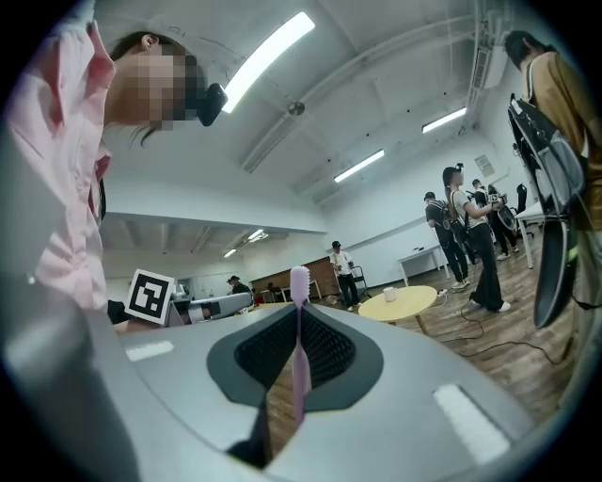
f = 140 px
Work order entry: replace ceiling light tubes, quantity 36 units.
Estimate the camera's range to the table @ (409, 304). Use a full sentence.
The estimated depth of the table @ (409, 304) from the camera is 0.69 m.
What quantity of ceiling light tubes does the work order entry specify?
The work order entry specifies 36 units.
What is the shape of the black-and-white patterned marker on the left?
It is square.
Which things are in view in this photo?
In view are several people, some with backpacks, as well as tables, ceiling lights, a cable on the floor, a black-and-white marker and a gripper holding a thin pink object.
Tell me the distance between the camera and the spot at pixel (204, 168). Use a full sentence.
As far as I can tell, the spot at pixel (204, 168) is 1.83 m from the camera.
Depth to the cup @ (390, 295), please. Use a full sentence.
As far as I can tell, the cup @ (390, 295) is 0.85 m from the camera.
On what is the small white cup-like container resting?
On the yellowish table.
